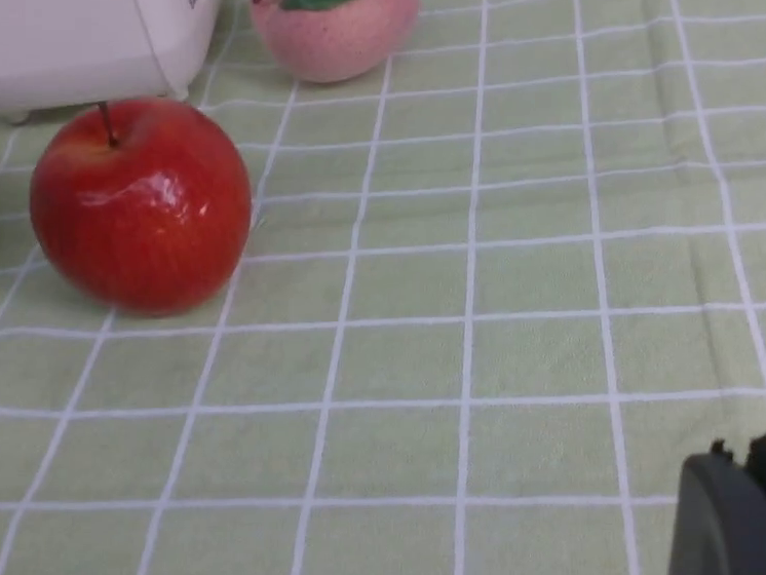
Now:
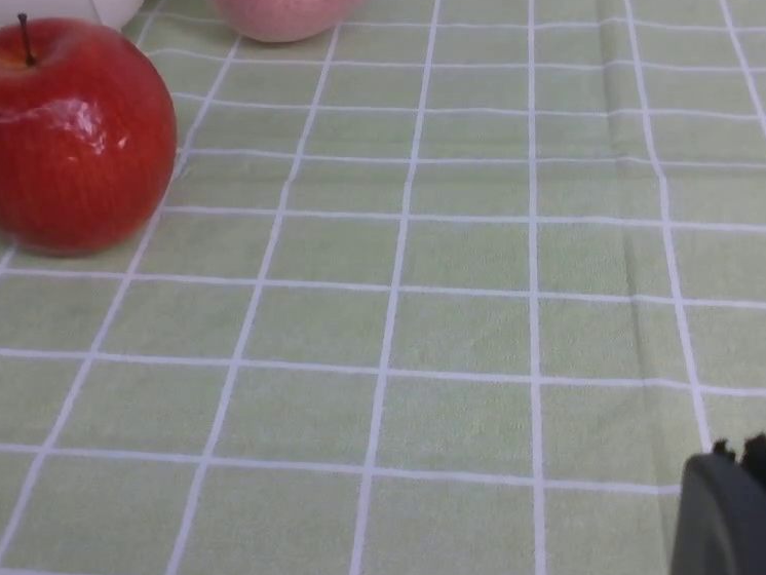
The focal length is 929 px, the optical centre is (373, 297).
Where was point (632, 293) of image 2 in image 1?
[701, 301]
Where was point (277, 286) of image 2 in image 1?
[358, 327]
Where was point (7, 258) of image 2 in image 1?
[108, 322]
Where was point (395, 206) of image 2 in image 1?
[462, 236]
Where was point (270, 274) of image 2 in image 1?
[350, 315]
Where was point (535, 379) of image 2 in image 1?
[613, 397]
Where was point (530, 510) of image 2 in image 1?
[620, 528]
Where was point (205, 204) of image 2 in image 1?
[282, 252]
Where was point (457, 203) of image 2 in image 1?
[521, 227]
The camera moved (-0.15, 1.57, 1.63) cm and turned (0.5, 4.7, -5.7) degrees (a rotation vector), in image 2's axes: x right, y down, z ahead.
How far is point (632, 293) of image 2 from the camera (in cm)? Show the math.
Match in image 1: (701, 301)
Lens distortion: small
With the camera's turn undone = (701, 301) rotated by (-0.5, -4.7, 5.7) degrees = (615, 337)
Disparity in y = 337 - 293 = 44 px
Pixels from centre = 337 - 297 = 40 px
Depth = (focal length * move down - pixels from centre * move ahead) / disparity = (929 * 1.57 - 40 * 1.63) / 44 = (1458.53 - 65.2) / 44 = 1393.33 / 44 = 31.7 cm
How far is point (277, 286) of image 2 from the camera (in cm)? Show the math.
Match in image 1: (358, 327)
Lens distortion: small
With the camera's turn undone = (358, 327) rotated by (-0.5, -4.7, 5.7) degrees = (278, 330)
Disparity in y = 330 - 286 = 44 px
Pixels from centre = 330 - 297 = 33 px
Depth = (focal length * move down - pixels from centre * move ahead) / disparity = (929 * 1.57 - 33 * 1.63) / 44 = (1458.53 - 53.79) / 44 = 1404.74 / 44 = 31.9 cm
